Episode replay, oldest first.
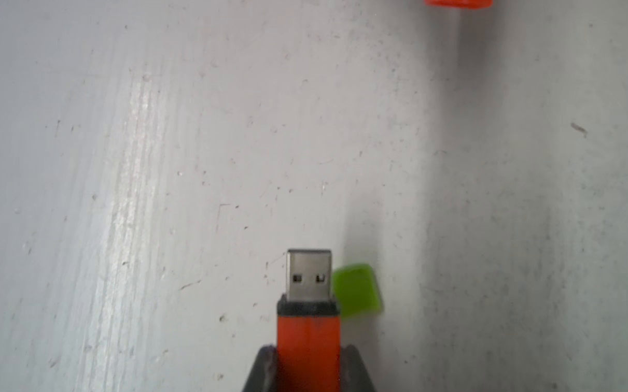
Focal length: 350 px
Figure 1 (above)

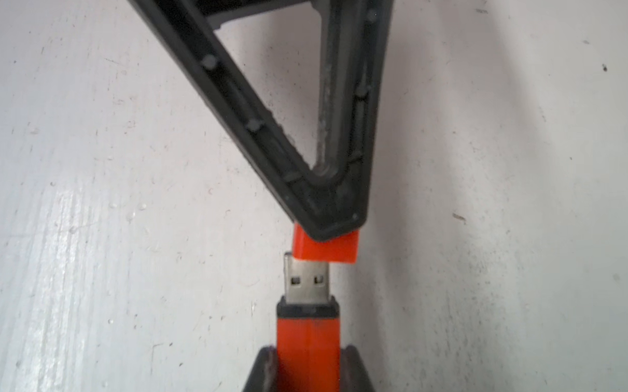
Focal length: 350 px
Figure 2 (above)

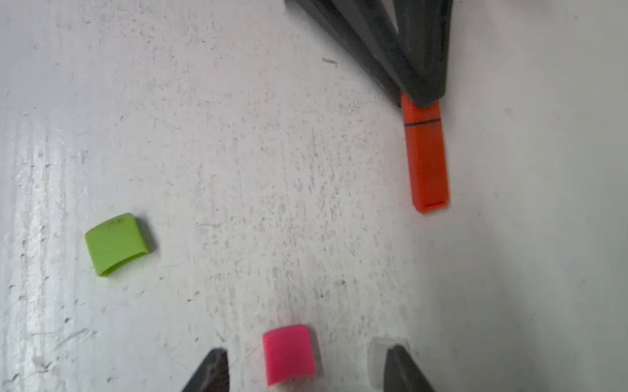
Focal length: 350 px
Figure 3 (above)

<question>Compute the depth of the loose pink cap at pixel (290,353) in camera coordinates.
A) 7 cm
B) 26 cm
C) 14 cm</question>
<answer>C</answer>
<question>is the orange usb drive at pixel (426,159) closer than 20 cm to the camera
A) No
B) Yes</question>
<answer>B</answer>
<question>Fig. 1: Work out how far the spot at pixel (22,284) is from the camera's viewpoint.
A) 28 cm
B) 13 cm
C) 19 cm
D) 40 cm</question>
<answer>B</answer>
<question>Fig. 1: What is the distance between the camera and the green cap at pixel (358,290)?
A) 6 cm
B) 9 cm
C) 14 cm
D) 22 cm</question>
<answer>C</answer>
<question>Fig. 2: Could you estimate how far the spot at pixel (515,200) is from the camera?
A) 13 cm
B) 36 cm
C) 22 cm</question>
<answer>C</answer>
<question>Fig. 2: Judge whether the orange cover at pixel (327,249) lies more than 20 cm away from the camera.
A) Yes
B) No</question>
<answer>B</answer>
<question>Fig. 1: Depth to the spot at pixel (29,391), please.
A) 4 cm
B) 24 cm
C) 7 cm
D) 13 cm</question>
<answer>D</answer>
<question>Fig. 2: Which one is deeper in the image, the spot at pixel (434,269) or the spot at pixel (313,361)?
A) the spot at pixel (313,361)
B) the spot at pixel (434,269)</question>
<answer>B</answer>
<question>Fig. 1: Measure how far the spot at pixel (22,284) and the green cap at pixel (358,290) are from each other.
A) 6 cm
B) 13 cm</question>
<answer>B</answer>
